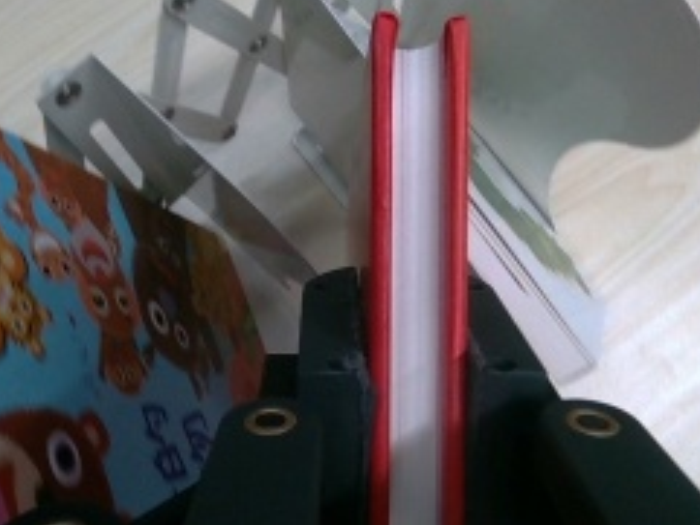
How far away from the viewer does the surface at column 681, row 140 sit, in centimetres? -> 23.0 centimetres
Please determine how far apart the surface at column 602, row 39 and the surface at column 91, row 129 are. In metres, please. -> 0.185 metres
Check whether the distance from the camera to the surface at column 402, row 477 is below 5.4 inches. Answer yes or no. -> yes
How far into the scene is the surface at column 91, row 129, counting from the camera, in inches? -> 8.7 inches
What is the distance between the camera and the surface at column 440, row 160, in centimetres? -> 9.2 centimetres
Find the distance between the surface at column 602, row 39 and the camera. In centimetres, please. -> 23.0 centimetres
